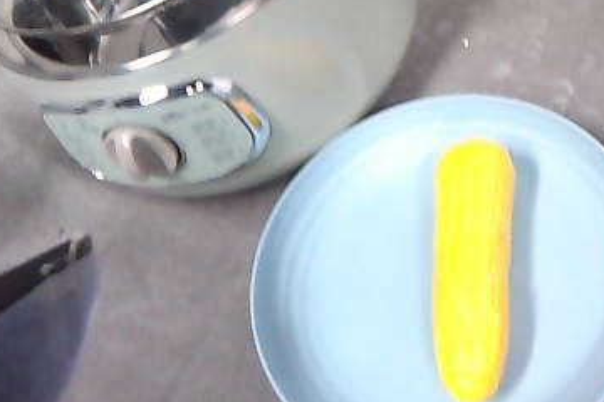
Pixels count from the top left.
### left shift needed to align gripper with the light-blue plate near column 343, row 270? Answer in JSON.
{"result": true}

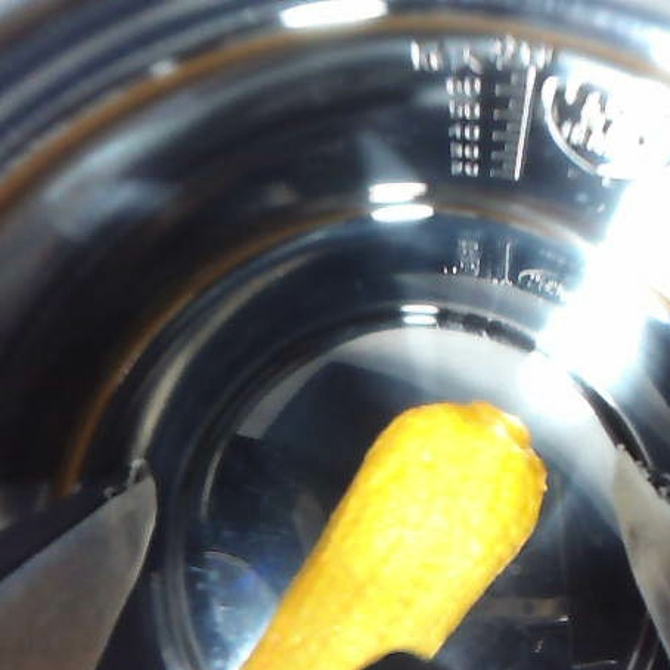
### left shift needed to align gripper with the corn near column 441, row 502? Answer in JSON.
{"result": false}

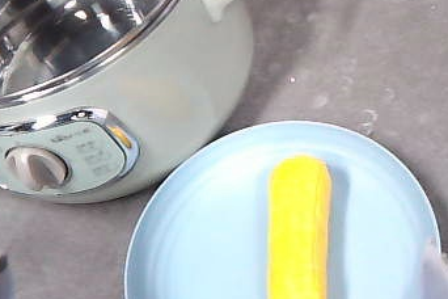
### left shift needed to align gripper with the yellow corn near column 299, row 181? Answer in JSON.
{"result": false}

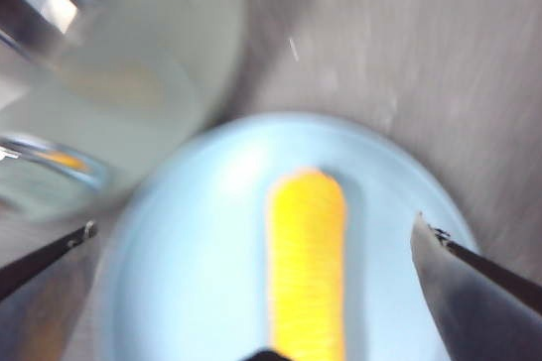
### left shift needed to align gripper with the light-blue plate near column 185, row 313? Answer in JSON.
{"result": true}

